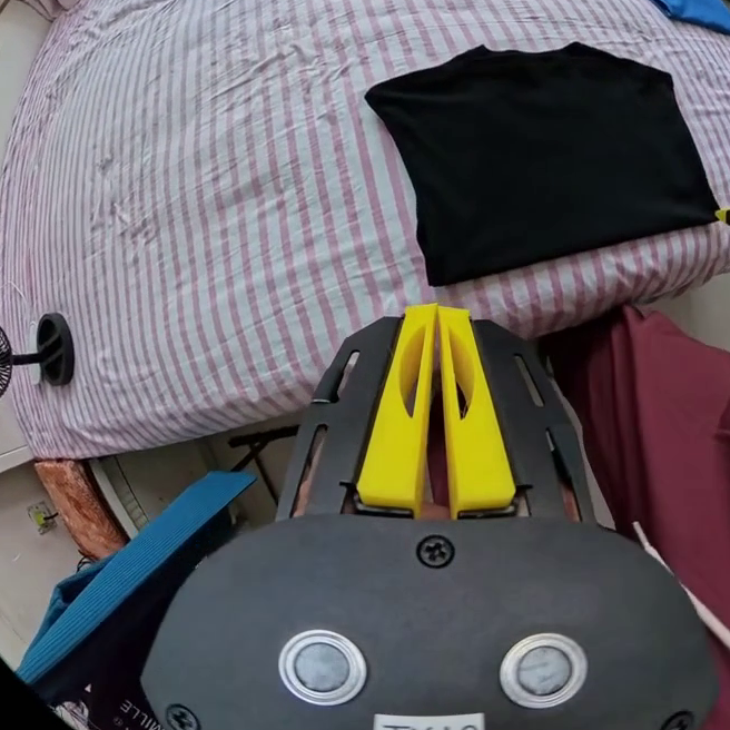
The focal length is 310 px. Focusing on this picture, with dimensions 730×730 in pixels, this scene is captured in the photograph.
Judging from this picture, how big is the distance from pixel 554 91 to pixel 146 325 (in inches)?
29.22

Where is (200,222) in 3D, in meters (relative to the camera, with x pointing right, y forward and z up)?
(-0.265, 0.425, 0.207)

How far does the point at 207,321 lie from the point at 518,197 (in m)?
0.47

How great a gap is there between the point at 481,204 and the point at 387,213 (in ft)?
0.40

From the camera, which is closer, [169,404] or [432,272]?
[432,272]

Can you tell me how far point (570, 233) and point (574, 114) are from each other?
0.619 feet

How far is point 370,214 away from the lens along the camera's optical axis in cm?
37.5

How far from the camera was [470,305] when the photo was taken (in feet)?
1.20

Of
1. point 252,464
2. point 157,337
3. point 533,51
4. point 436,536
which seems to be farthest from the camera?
point 252,464

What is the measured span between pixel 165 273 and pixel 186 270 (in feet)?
0.16

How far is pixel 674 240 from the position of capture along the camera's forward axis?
274 millimetres

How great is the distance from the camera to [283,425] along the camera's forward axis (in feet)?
3.62

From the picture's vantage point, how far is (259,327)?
431 millimetres

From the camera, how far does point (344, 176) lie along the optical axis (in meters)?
0.37

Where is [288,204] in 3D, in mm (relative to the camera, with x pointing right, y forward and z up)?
(-114, 396, 217)

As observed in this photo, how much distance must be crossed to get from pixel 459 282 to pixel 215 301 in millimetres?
349

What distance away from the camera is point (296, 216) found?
39.8 cm

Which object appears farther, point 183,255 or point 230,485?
point 230,485

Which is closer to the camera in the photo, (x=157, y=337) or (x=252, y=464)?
(x=157, y=337)

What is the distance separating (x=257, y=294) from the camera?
424 mm

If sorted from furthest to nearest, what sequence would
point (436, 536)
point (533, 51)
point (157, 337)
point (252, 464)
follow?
point (252, 464)
point (157, 337)
point (533, 51)
point (436, 536)

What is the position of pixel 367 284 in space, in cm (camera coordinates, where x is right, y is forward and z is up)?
(0.2, 39.5, 10.3)

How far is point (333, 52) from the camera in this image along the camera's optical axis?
0.33 m
